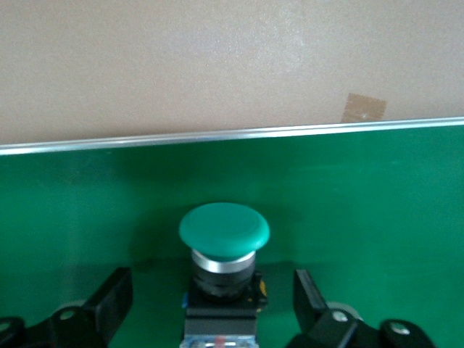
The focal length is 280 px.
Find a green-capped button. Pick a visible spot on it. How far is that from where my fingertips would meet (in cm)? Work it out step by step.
Where the fingertips would meet: pixel (215, 277), depth ≈ 16.4 cm
Green-capped button: pixel (221, 230), depth ≈ 13.0 cm
Ahead = object depth - fingertip depth = 13.0 - 16.4 = -3.4 cm
Right of the fingertips ≈ 0.5 cm
Down from the fingertips ≈ -3.4 cm
Distance = √(ahead² + right² + down²) = √((-3.4)² + 0.5² + (-3.4)²) = 4.8 cm
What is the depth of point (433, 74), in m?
0.20
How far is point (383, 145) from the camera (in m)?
0.14
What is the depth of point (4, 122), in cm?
18.8
